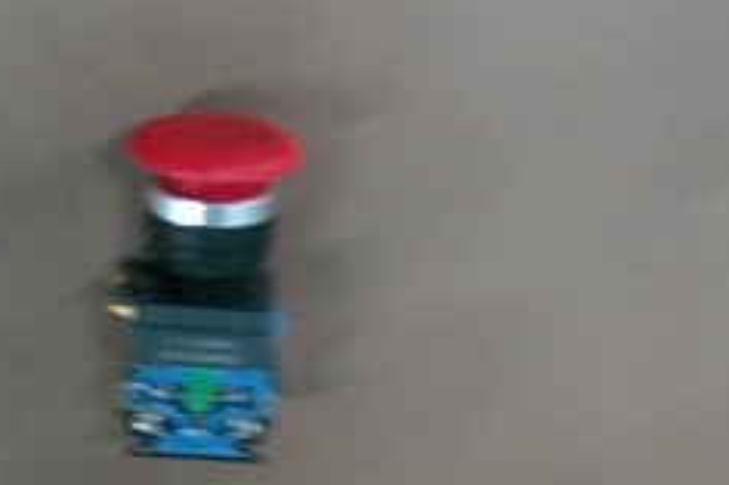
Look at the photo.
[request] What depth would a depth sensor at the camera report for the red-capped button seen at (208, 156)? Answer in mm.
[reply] The red-capped button seen at (208, 156) sits about 263 mm away.
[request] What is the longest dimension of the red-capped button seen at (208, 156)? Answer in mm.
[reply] Approximately 37 mm.
